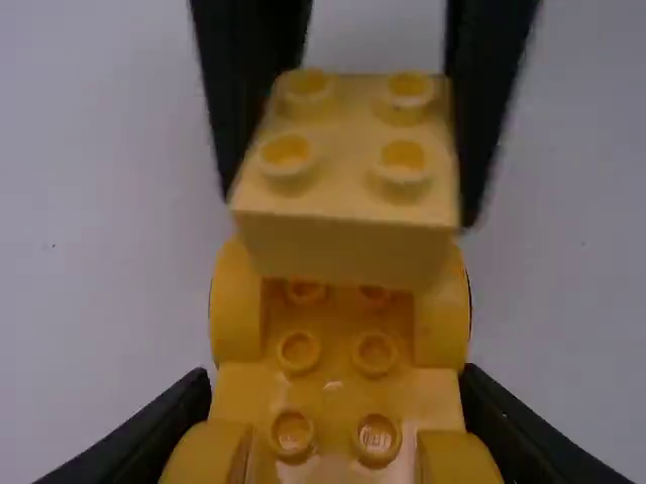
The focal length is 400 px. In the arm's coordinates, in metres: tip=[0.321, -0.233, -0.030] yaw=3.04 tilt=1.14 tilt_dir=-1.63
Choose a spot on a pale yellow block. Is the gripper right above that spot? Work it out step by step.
Pale yellow block: pixel (348, 227)
Spot straight below the gripper: (333, 388)
Gap right in the picture ~ 0.006 m
Gap up in the picture ~ 0.007 m
Picture right, in the arm's axes = (cos(yaw), sin(yaw)) = (cos(3.04), sin(3.04)) = (-0.995, 0.101)
Picture up, in the arm's axes = (-sin(yaw), cos(yaw)) = (-0.101, -0.995)
Move = gap right * picture right + gap up * picture up = 0.006 * (-0.995, 0.101) + 0.007 * (-0.101, -0.995) = (-0.007, -0.006) m
Target = tip + move = (0.321, -0.233) + (-0.007, -0.006) = (0.314, -0.239) m
Distance to move = sqrt((-0.007)**2 + (-0.006)**2) = 0.009 m
Lined up (within 0.02 m)? 0.009 < 0.02, so yes
